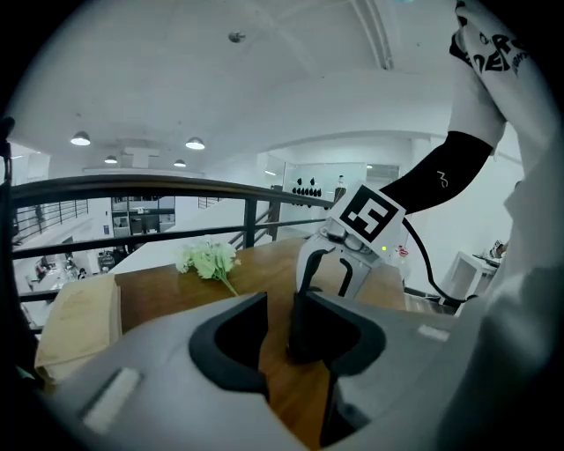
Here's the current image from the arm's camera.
- the spot at pixel (x=328, y=169) depth (feet): 13
- depth at the spot at pixel (x=212, y=129) (feet): 10
- 3D distance between the spot at pixel (x=226, y=218) and the spot at pixel (x=323, y=234) (feet): 7
- the spot at pixel (x=226, y=218) distance from lens (feet): 7
